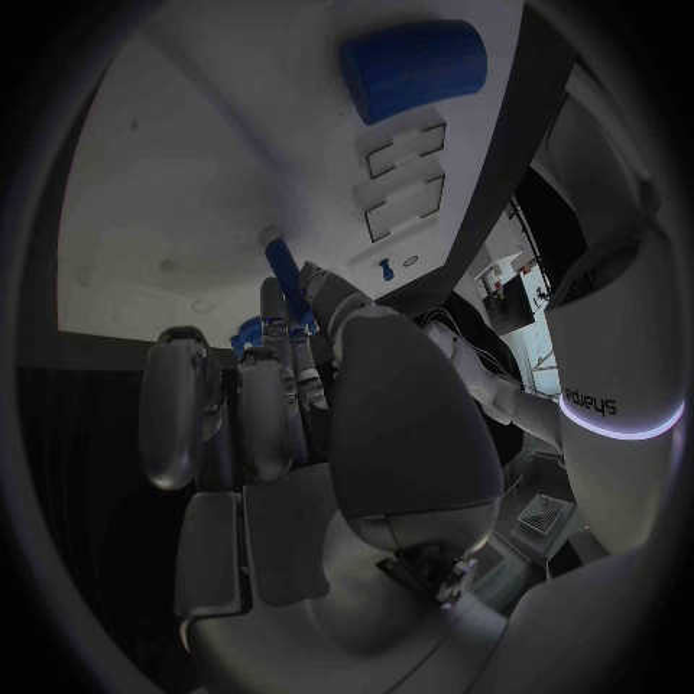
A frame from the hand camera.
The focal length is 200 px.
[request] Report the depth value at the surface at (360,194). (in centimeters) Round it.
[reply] approximately 12 centimeters
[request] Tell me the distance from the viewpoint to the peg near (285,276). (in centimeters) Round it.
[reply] approximately 13 centimeters
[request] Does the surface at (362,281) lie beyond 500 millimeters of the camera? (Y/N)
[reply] N
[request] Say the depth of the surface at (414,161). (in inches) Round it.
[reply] approximately 4 inches
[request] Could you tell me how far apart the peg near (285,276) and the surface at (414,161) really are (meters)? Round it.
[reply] approximately 0.11 meters
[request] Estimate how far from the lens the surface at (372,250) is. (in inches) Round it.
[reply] approximately 8 inches
